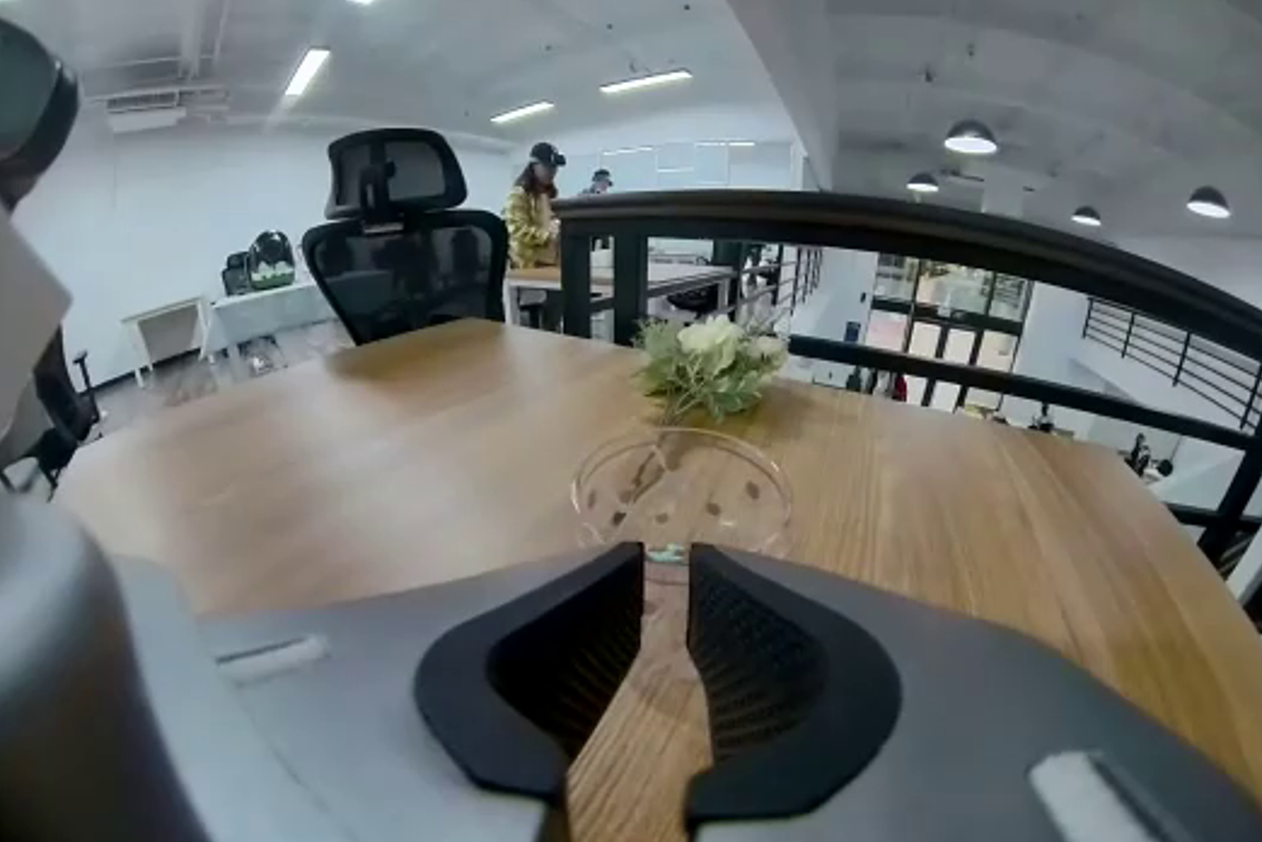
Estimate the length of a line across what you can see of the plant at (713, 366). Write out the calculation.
Real size ≈ 16.9 cm
Endpoints: (642, 374), (784, 359)
Size in pixels = √((784 − 642)² + (374 − 359)²) = 143 px
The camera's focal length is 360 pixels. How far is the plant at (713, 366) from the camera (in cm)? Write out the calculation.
Depth = focal length × real size ÷ size in pixels = 360 × 16.9 ÷ 143 = 42.5 cm
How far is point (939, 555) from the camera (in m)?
0.202
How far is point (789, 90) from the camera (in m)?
2.385
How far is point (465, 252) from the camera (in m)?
0.761
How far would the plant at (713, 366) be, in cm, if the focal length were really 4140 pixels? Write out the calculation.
Depth = focal length × real size ÷ size in pixels = 4140 × 16.9 ÷ 143 = 489.3 cm
